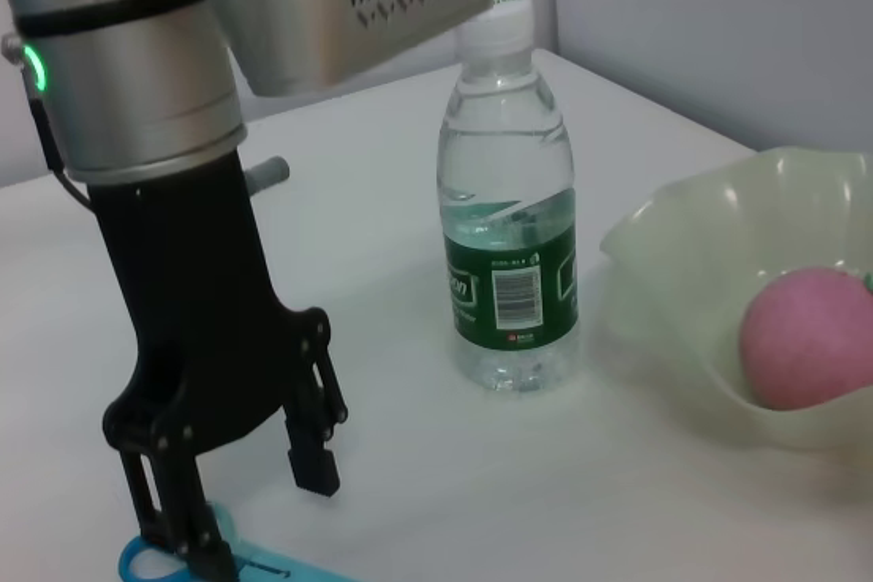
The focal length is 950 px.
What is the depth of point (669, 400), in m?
0.441
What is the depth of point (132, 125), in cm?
28.1
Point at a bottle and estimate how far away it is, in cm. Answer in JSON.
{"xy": [505, 163], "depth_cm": 40.0}
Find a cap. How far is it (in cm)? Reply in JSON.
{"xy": [502, 32], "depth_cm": 37.5}
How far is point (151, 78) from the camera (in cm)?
27.8
